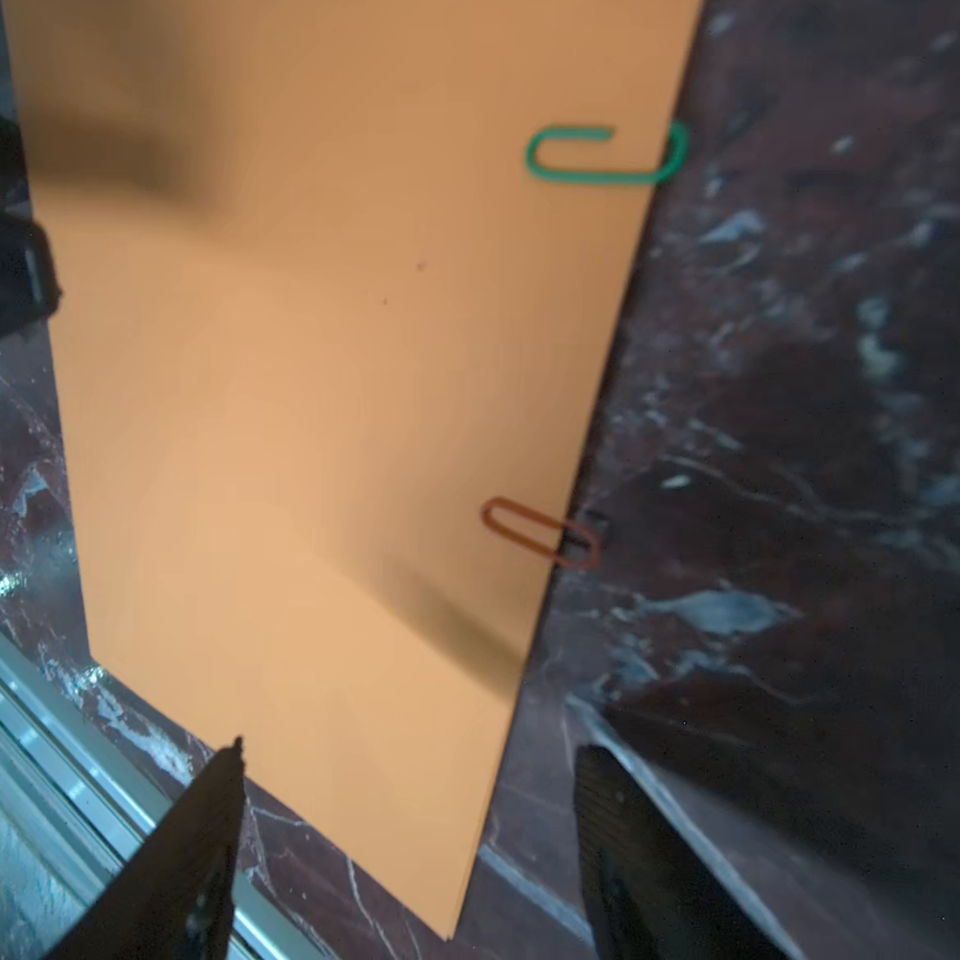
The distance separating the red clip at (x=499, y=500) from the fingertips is 4.7 centimetres.
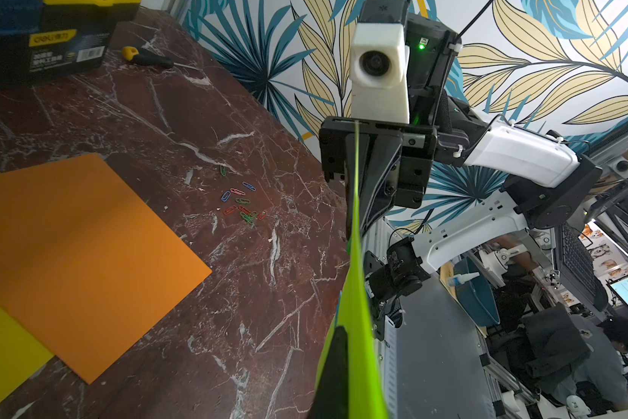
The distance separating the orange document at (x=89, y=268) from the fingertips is 32.4 centimetres.
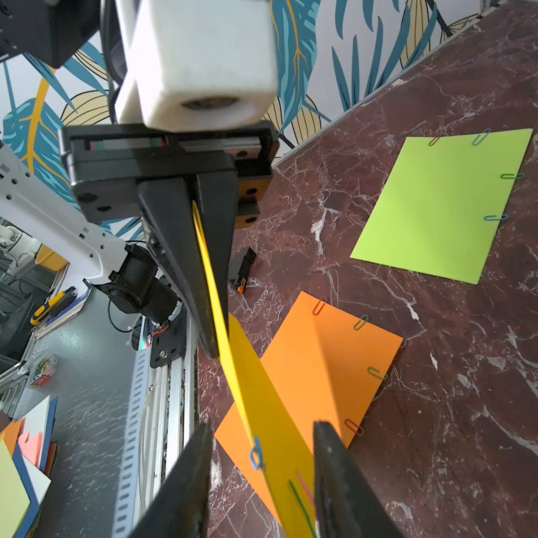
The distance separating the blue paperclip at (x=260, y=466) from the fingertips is 1.2 centimetres.
